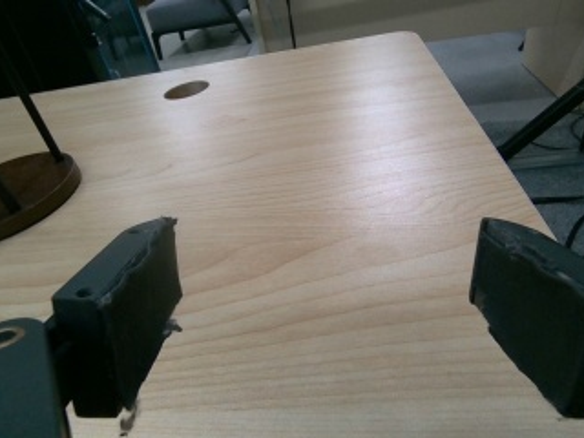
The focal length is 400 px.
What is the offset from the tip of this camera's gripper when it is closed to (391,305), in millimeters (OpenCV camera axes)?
(31, 29, 49)

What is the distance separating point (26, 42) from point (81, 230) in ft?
4.507

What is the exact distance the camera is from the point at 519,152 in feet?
4.565

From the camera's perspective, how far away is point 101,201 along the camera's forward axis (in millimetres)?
268

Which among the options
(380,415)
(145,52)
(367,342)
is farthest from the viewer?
(145,52)

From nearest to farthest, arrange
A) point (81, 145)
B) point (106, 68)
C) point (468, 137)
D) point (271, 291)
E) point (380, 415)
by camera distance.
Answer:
1. point (380, 415)
2. point (271, 291)
3. point (468, 137)
4. point (81, 145)
5. point (106, 68)

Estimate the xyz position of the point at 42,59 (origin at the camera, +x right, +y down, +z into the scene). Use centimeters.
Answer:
(-83.1, -53.4, 131.5)

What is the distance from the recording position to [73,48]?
139.0 centimetres

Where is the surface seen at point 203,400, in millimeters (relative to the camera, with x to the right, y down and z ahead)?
(-32, 66, 143)

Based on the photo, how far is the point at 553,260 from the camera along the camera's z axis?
0.237 feet

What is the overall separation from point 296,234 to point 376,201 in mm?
48

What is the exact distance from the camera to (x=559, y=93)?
164.2 cm

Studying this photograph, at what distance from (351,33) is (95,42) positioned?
0.949 metres

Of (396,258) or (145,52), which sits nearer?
(396,258)

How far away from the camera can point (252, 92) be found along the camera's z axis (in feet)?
1.255

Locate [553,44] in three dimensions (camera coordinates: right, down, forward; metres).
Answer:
(1.094, -0.728, 1.641)

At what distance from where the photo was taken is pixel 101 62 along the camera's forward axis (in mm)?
1514

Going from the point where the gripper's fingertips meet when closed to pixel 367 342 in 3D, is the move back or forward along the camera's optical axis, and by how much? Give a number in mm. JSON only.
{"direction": "forward", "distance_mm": 37}

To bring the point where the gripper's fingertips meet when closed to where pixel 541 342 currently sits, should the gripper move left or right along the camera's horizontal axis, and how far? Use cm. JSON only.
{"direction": "right", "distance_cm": 3.7}

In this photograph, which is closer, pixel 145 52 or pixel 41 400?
pixel 41 400

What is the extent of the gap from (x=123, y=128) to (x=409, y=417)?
344mm

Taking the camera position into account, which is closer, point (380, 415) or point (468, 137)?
point (380, 415)

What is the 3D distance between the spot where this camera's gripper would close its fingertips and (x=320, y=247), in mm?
83

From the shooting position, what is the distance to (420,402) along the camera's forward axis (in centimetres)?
12.9

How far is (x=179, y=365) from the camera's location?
6.14 inches

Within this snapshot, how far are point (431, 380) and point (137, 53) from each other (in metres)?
2.058

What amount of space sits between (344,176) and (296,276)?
3.28 inches
